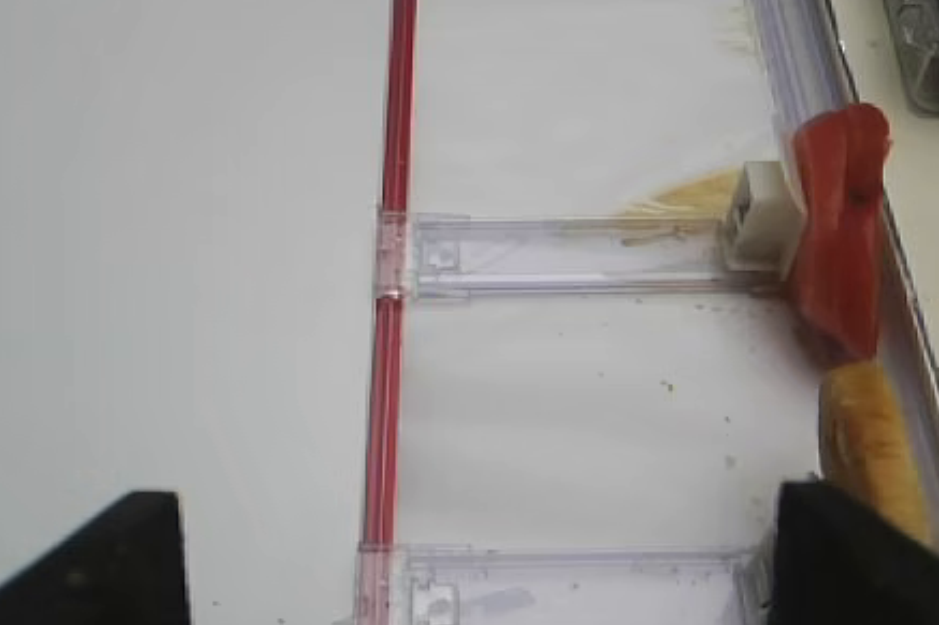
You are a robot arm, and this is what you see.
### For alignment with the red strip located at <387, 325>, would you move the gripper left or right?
Left.

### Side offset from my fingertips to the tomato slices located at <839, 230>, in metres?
Right by 0.12 m.

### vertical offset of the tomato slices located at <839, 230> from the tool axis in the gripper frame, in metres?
Down by 0.03 m.

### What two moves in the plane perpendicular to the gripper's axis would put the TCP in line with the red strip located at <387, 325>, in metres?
Left by 0.03 m, down by 0.08 m.

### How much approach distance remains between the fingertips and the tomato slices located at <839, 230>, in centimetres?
23 cm.

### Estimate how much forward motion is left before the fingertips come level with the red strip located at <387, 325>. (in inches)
10 in.

